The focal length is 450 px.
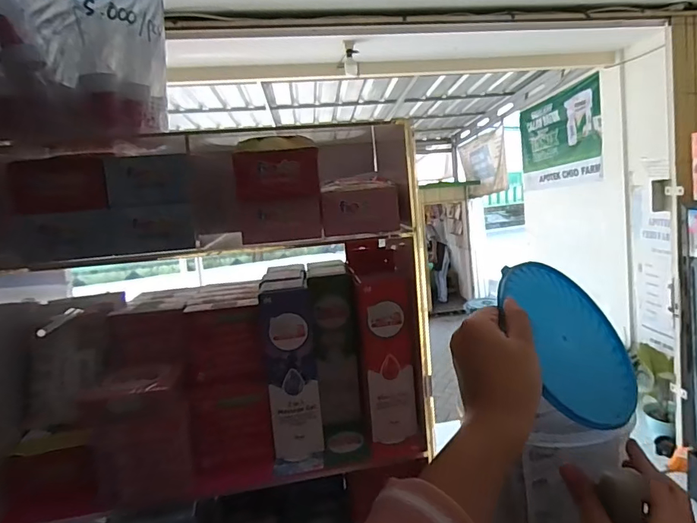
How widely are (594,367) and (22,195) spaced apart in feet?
1.623

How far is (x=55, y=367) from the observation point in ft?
1.361

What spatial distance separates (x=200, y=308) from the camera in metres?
0.411

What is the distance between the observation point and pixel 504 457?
0.316m

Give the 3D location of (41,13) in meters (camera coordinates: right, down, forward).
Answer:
(-0.203, -0.166, 0.297)

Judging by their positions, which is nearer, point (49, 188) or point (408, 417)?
point (49, 188)

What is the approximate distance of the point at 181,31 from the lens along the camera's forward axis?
209.5cm

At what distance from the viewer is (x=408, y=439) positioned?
410 millimetres

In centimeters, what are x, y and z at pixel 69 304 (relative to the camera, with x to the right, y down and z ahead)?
(-25.7, 3.7, 44.4)

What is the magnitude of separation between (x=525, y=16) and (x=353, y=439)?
2.750 m

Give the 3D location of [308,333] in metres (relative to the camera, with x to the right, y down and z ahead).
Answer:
(-0.032, 0.058, 0.389)

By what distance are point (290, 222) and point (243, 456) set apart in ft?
0.650

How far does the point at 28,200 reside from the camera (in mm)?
344

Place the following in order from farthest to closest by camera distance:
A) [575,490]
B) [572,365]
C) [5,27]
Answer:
[572,365], [575,490], [5,27]

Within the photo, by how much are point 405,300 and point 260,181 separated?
15.9 centimetres

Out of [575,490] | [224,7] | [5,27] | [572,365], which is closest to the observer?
[5,27]

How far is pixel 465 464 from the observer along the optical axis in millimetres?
310

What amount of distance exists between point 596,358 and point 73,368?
47.1 cm

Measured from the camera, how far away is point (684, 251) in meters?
2.293

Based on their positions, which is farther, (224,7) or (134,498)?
(224,7)

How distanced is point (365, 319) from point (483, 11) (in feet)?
8.505

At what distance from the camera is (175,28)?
2.055m
